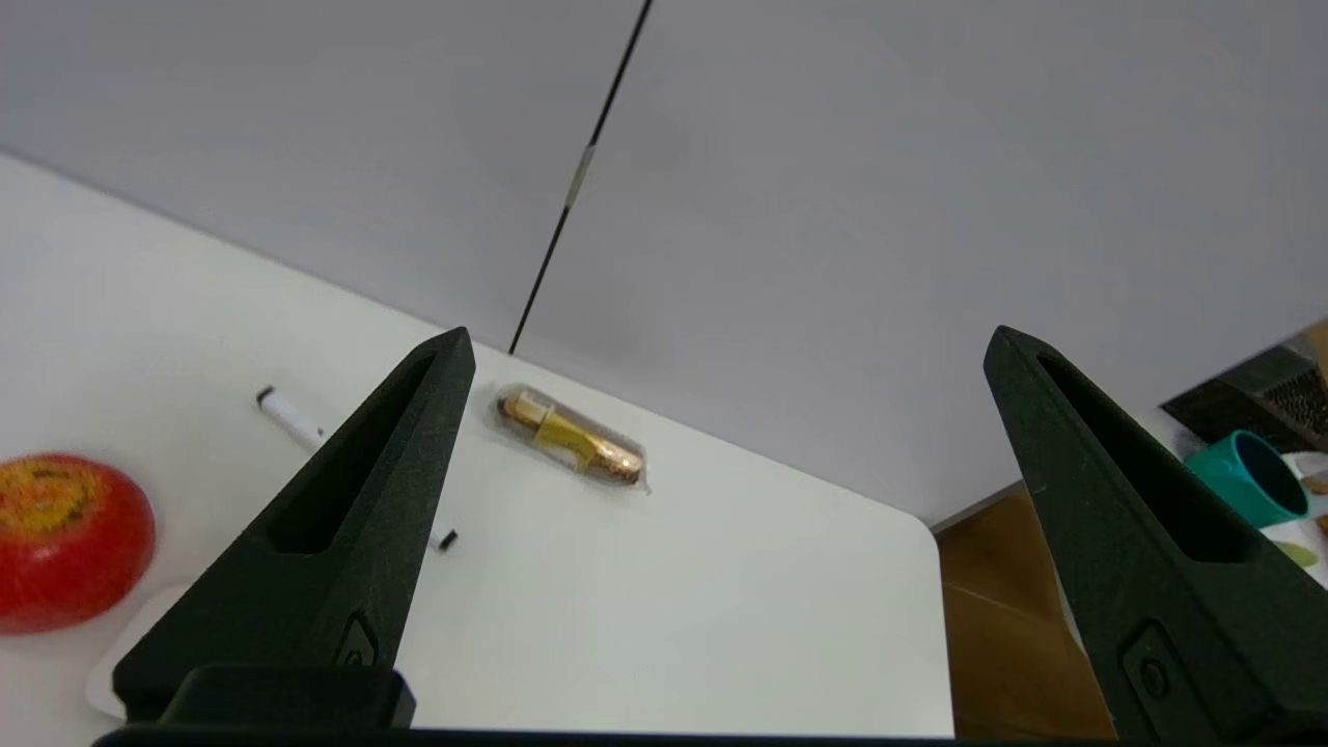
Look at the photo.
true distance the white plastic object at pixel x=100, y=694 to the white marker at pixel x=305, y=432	16.2cm
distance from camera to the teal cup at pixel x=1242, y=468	77.6cm
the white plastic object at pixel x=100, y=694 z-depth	32.4cm
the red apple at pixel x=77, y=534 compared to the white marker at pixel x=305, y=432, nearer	The red apple
